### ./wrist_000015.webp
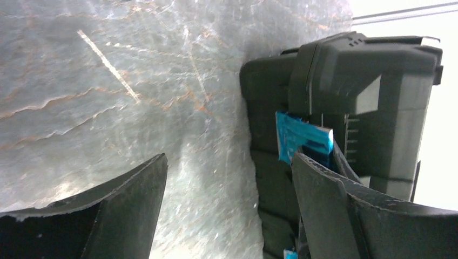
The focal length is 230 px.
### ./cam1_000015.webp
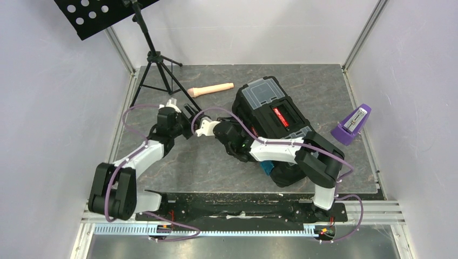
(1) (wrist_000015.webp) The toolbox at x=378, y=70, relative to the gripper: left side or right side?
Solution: Right
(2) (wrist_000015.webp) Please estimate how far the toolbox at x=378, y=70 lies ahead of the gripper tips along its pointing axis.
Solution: 97 millimeters
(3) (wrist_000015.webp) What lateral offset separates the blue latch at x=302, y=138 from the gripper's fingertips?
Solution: Right by 77 millimeters
